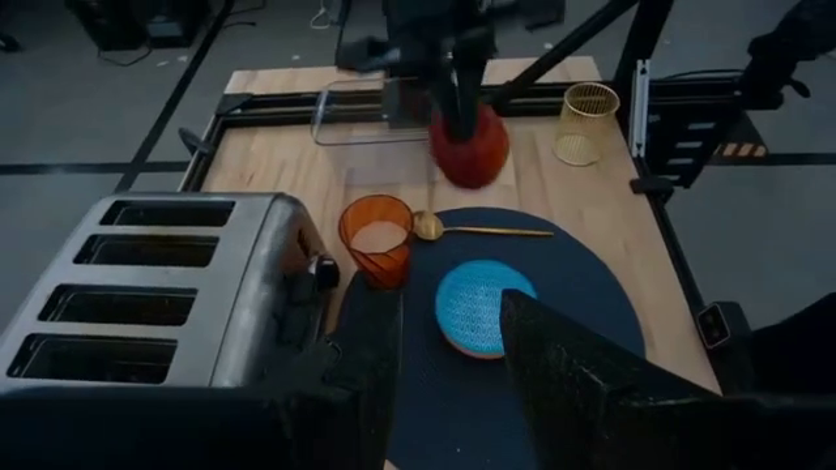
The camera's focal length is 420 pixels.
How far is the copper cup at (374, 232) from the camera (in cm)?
54.1
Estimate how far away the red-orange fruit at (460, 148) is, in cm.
39.3
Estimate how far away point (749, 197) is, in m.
1.72
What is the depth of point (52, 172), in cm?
199.2
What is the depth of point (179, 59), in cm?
252.4
